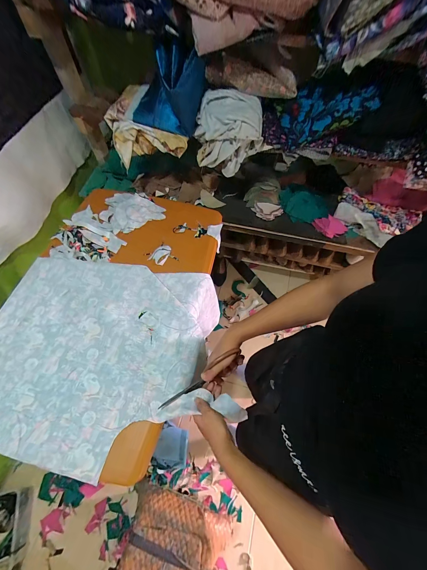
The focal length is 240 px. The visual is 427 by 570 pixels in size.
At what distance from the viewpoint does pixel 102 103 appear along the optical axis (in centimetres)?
90.5

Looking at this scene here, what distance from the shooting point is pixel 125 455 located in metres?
1.03

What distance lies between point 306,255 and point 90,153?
1.10 m

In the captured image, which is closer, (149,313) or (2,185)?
(149,313)

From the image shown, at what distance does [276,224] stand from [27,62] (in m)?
0.91

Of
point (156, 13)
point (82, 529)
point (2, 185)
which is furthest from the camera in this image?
point (82, 529)

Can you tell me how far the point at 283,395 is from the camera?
1.256 feet

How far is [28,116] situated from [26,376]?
0.80 meters

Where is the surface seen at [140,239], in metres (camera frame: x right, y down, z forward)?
(-0.229, -0.143, 0.738)

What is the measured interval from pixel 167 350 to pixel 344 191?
2.712 feet

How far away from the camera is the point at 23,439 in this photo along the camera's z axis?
46.8cm

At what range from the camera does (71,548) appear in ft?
3.02

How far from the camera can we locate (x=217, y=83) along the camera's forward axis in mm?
671

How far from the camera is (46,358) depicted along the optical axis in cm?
55.0

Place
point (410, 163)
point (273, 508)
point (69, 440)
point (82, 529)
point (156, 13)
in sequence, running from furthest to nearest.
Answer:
point (82, 529) > point (410, 163) > point (156, 13) > point (69, 440) > point (273, 508)

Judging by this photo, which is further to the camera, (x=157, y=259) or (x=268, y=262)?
(x=268, y=262)

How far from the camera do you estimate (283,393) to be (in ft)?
1.26

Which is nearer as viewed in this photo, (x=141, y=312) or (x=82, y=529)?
(x=141, y=312)

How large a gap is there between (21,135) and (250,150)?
75.6 cm

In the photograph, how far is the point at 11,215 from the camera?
0.80 metres

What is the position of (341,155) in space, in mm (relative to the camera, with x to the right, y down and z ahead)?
(375, -382, 695)

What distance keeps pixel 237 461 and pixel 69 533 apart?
42.29 inches

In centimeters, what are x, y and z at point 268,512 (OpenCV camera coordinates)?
(7.7, 31.4, 32.7)
